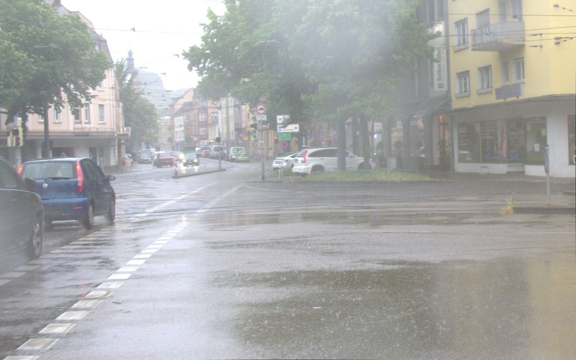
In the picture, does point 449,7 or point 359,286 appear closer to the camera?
point 359,286

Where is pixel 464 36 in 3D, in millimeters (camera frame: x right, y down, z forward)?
(9706, -7566, 55914)

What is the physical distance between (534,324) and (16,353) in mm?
4635

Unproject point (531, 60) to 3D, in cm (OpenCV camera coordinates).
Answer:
(1107, -522, 4644)

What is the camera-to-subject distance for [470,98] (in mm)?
55059

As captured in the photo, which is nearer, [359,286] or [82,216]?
[359,286]

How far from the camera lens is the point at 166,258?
1489 cm

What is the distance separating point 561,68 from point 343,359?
37258mm

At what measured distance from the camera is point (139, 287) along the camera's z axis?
12.0 m

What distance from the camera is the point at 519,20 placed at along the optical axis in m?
47.5

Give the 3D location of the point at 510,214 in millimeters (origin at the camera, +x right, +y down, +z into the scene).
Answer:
(5061, 851, 23180)

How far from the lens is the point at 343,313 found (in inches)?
386

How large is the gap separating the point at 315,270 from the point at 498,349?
5315 mm

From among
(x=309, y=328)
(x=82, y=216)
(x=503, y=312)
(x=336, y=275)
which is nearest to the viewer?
(x=309, y=328)

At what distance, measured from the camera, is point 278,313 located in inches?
392

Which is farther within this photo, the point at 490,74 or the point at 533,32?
the point at 490,74

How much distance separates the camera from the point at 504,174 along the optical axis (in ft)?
165

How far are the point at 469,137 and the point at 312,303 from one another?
46449 mm

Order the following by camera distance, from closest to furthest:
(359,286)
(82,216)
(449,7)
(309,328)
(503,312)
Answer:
(309,328)
(503,312)
(359,286)
(82,216)
(449,7)

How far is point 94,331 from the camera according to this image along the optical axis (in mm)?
9095

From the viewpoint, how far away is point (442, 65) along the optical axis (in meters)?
57.2

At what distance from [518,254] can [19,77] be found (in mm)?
64137

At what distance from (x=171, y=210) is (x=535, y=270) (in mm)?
16038
